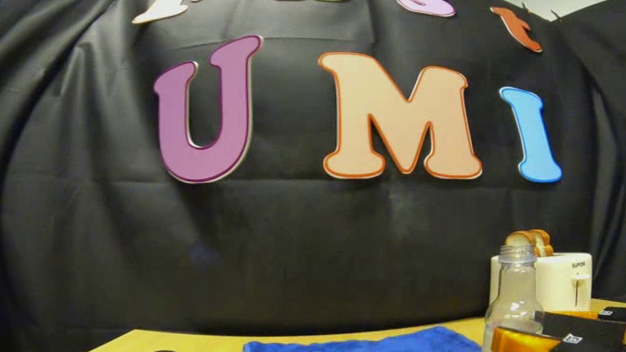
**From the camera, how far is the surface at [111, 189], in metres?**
It's roughly 0.517 m from the lens.

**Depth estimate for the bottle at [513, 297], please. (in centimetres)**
I'd say 18.9 cm.

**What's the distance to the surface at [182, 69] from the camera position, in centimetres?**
Somewhere near 55.1 cm.

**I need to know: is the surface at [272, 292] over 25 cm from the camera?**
yes

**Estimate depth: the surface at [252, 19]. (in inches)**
That's 24.9 in.

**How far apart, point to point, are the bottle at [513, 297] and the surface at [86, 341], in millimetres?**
Close to 726 mm.

